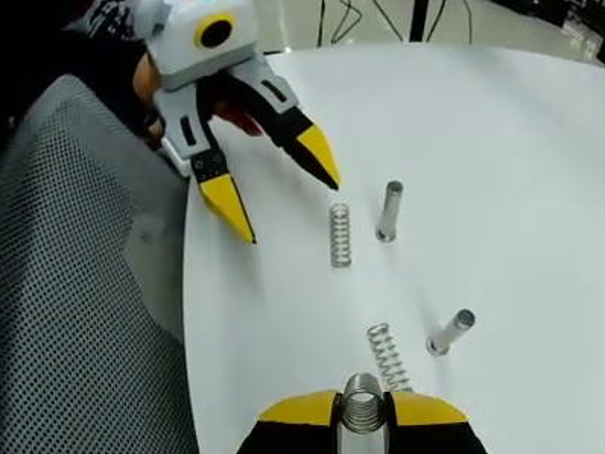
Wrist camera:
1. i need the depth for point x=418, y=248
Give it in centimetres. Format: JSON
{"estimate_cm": 24.3}
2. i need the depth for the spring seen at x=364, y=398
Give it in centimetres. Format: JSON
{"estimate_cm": 11.0}
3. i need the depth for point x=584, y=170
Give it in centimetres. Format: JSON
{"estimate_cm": 28.0}
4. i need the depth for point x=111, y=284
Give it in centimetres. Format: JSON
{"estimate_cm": 21.3}
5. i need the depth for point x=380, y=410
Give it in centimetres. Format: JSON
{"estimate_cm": 10.3}
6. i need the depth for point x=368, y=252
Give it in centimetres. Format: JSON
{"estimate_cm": 24.7}
